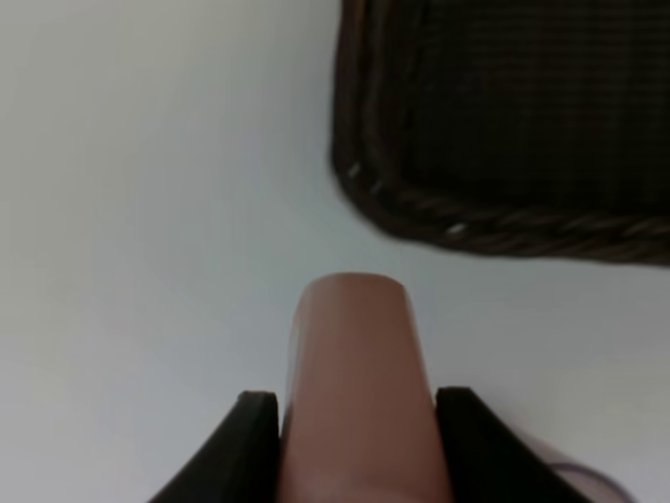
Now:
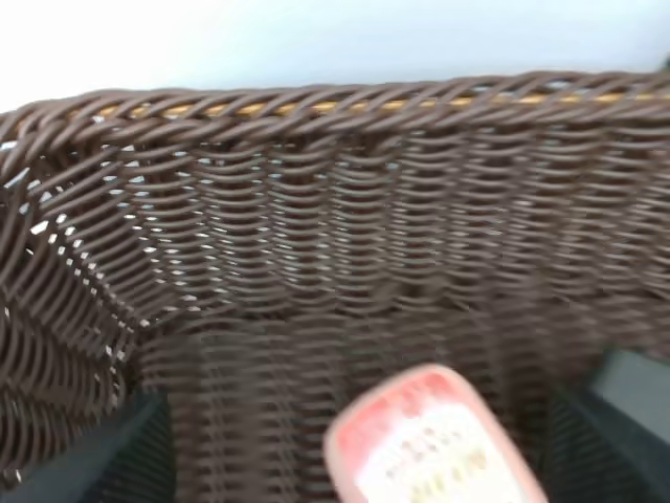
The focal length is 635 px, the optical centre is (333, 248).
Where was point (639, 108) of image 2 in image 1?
out of view
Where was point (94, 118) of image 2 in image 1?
out of view
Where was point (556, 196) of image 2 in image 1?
out of view
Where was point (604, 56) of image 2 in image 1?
out of view
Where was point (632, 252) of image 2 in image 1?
out of view
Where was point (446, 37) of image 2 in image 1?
out of view
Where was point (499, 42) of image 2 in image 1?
out of view
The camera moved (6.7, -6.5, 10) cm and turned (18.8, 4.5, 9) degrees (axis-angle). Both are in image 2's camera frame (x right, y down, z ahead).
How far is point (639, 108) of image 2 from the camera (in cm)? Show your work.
Same point in image 1: out of view, so can't triangulate
Depth by eye ≈ 19.0 cm
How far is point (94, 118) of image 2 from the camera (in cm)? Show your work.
Same point in image 1: out of view, so can't triangulate
Depth by eye ≈ 17.8 cm
